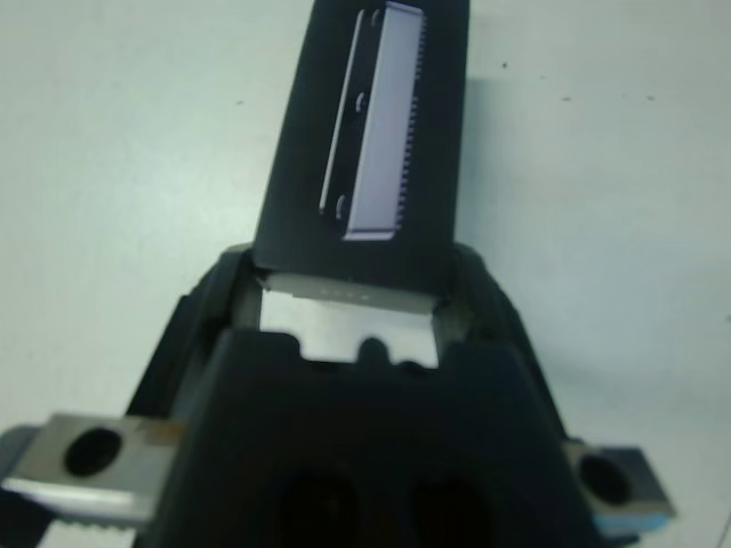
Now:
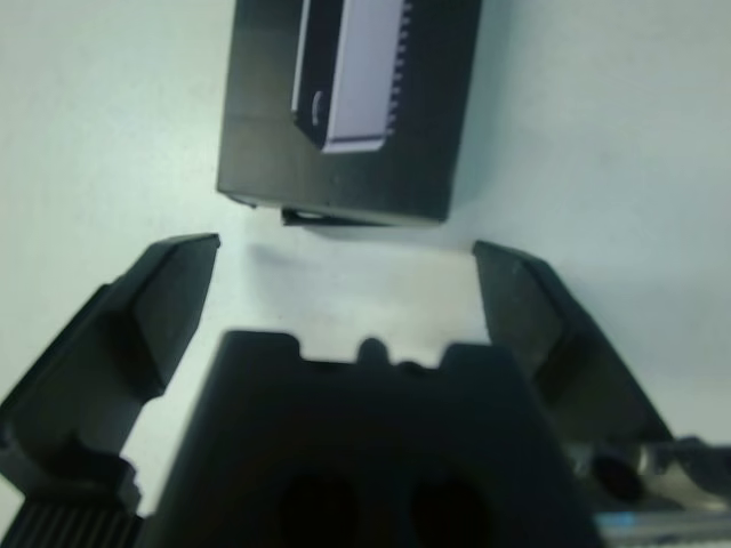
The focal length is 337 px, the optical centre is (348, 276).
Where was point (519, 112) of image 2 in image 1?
[473, 238]
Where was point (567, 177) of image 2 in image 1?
[507, 287]
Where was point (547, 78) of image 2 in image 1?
[494, 217]
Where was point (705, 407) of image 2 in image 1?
hidden
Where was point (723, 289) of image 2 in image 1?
[633, 383]
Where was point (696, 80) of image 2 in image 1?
[607, 225]
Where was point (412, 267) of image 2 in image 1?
[391, 342]
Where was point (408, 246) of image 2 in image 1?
[388, 325]
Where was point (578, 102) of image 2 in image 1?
[516, 235]
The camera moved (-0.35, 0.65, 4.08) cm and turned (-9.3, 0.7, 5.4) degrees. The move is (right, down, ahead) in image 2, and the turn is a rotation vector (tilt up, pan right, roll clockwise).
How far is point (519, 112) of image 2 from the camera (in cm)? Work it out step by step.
Same point in image 1: (473, 238)
Lens distortion: small
With the camera's turn undone = (473, 238) rotated by (9.3, -0.7, -5.4) degrees = (466, 169)
Disparity in y = 169 - 112 = 57 px
Pixels from centre = 169 - 276 = -107 px
Depth = (focal length * move down - pixels from centre * move ahead) / disparity = (337 * 0.65 - (-107) * 4.08) / 57 = (219.05 - (-436.56)) / 57 = 655.61 / 57 = 11.5 cm
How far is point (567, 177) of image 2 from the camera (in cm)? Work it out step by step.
Same point in image 1: (507, 287)
Lens distortion: small
With the camera's turn undone = (507, 287) rotated by (9.3, -0.7, -5.4) degrees = (502, 217)
Disparity in x = 502 - 567 = -65 px
Pixels from centre = 502 - 348 = 154 px
Depth = (focal length * move right - pixels from centre * move ahead) / disparity = (337 * (-0.35) - 154 * 4.08) / (-65) = (-117.95 - 628.32) / (-65) = -746.27 / (-65) = 11.5 cm
